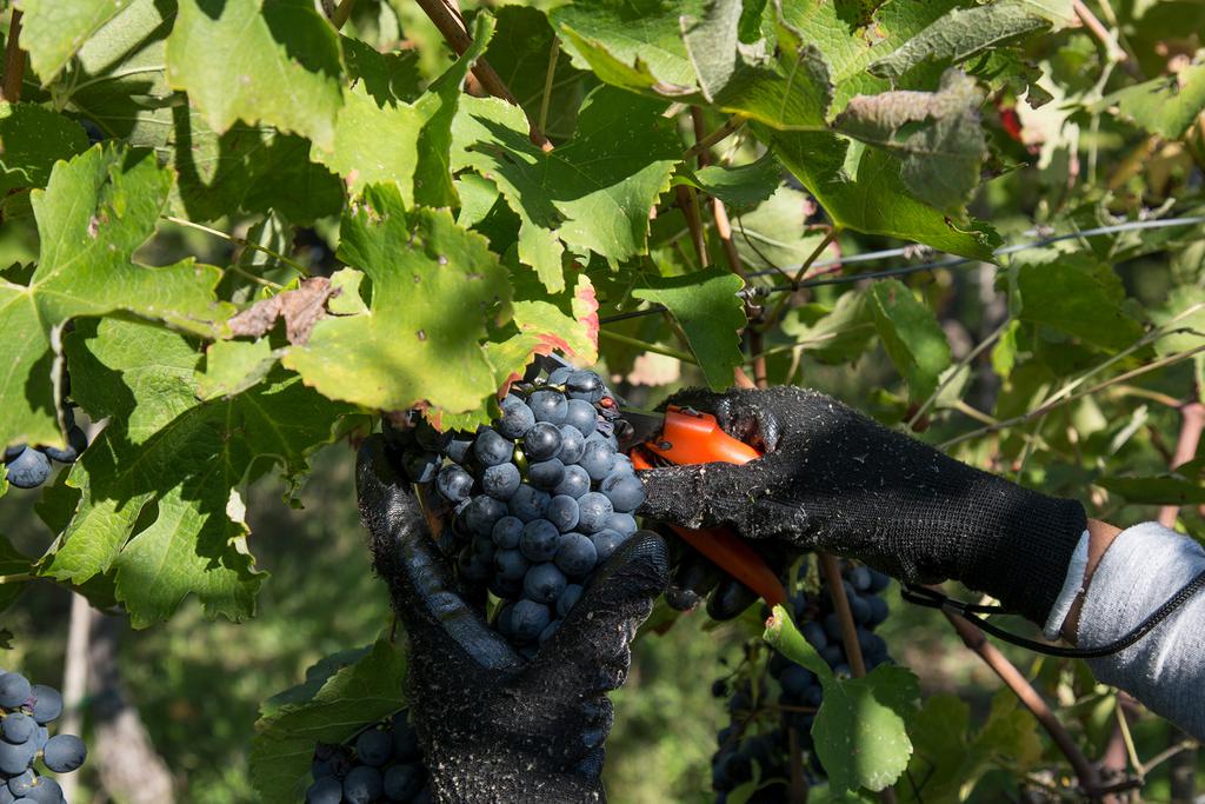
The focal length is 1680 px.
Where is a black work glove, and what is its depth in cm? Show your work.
Pixel: (871, 499)
Edges: (644, 473), (1070, 553)
Apparent span = sqrt((1070 - 644)^2 + (553 - 473)^2) = 433 px
Real span ≈ 21.4 cm
Distance = focal length * real span / apparent span = 1680 * 21.4 / 433 = 83.0 cm
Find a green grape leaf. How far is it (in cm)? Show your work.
Pixel: (174, 470)
Edges: (158, 619), (190, 340)
Apparent span = sqrt((190 - 158)^2 + (619 - 340)^2) = 281 px
Real span ≈ 12.4 cm
Distance = focal length * real span / apparent span = 1680 * 12.4 / 281 = 74.1 cm
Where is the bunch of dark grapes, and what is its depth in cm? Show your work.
Pixel: (532, 497)
Edges: (519, 651), (553, 369)
Apparent span = sqrt((553 - 519)^2 + (651 - 369)^2) = 284 px
Real span ≈ 12.5 cm
Distance = focal length * real span / apparent span = 1680 * 12.5 / 284 = 73.9 cm
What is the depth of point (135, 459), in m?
0.740
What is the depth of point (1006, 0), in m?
0.718
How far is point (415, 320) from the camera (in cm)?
67.6
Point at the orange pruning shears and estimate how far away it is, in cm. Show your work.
Pixel: (699, 449)
Edges: (653, 412), (773, 603)
Apparent span = sqrt((773 - 653)^2 + (603 - 412)^2) = 226 px
Real span ≈ 11.0 cm
Distance = focal length * real span / apparent span = 1680 * 11.0 / 226 = 81.8 cm
